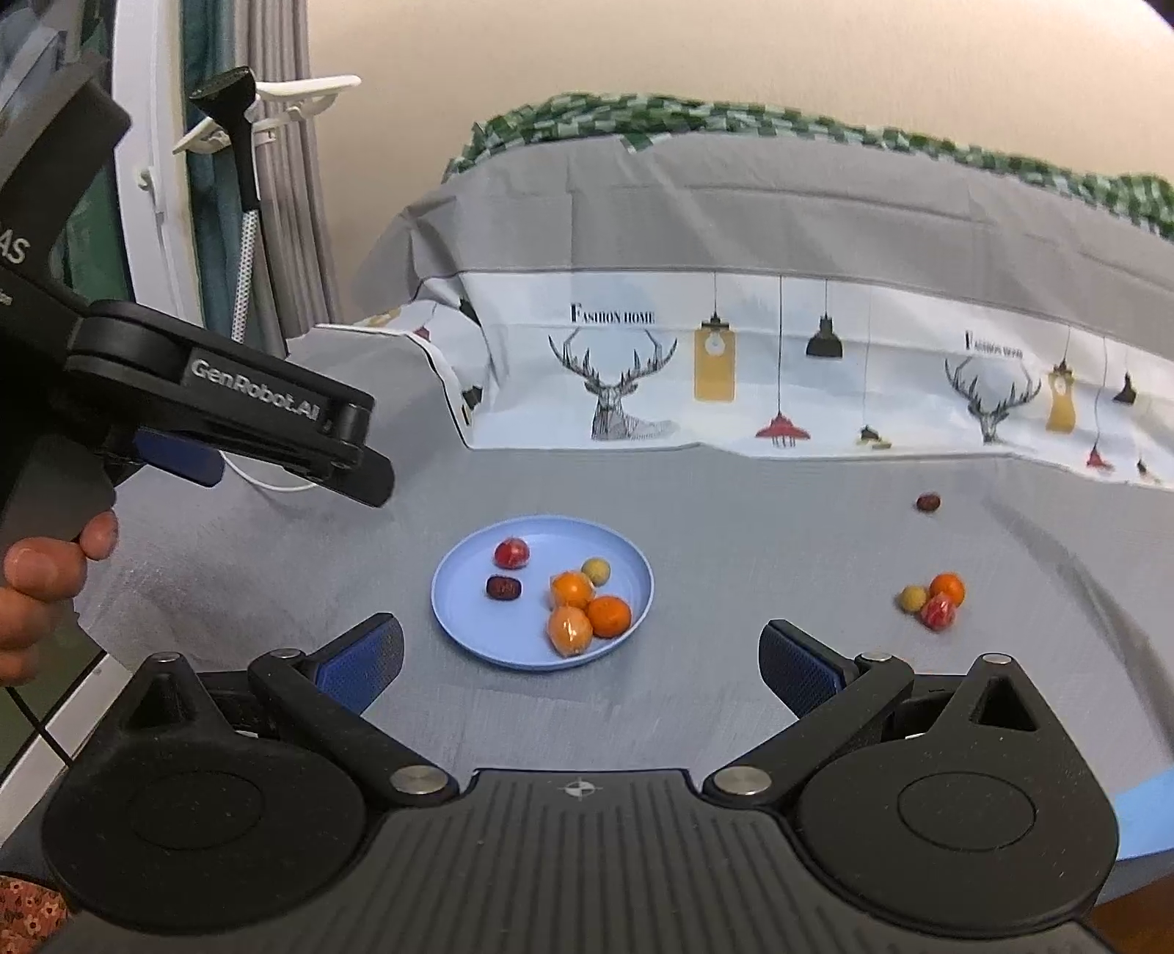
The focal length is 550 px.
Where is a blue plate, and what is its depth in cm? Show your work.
Location: (470, 624)
Endpoints: (431, 593), (653, 593)
Size in pixels = 653 - 431 = 222 px
True size ≈ 19.9 cm
Depth = focal length × true size / size in pixels = 550 × 19.9 / 222 = 49.3 cm
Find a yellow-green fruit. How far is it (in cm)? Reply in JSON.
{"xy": [596, 569], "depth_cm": 51.0}
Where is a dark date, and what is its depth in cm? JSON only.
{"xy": [502, 588], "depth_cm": 48.8}
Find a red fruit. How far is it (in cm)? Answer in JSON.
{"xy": [940, 610], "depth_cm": 41.8}
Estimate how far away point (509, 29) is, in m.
0.76
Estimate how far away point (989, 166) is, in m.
0.62
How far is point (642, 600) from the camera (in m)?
0.48
